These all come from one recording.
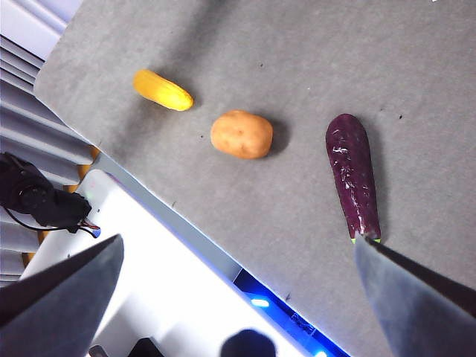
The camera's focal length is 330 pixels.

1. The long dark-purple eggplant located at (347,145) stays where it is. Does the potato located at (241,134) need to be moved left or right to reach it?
Right
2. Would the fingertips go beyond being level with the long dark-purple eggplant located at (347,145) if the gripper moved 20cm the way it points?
No
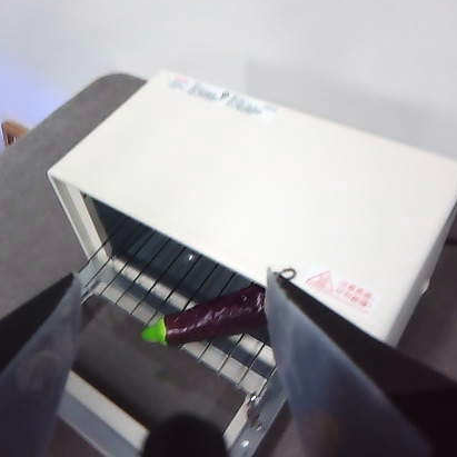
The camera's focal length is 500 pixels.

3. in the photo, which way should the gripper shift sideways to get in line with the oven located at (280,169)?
Right
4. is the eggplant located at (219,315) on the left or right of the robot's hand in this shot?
Right
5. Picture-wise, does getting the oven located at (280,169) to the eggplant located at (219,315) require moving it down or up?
Down
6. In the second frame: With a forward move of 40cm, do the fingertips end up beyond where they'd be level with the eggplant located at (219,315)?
Yes
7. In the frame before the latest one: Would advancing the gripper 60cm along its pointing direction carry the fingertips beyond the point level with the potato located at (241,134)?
Yes
